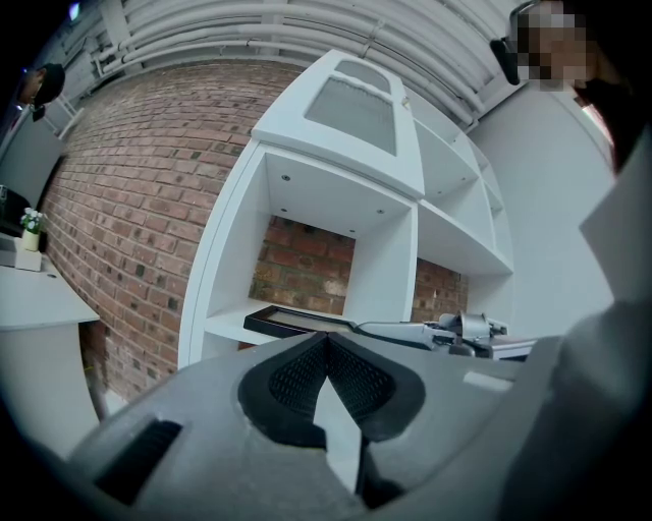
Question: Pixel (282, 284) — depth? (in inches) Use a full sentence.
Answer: Seen from the camera, pixel (282, 284) lies at a depth of 17.7 in.

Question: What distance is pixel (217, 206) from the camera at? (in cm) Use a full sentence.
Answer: The depth of pixel (217, 206) is 15.6 cm.

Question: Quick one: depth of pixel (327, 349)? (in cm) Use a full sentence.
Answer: Pixel (327, 349) is at a depth of 10.0 cm.

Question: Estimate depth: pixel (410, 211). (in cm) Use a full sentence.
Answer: Pixel (410, 211) appears at a camera distance of 24.3 cm.

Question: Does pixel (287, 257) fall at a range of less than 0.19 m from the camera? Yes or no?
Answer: No

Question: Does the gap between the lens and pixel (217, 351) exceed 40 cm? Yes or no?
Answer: No

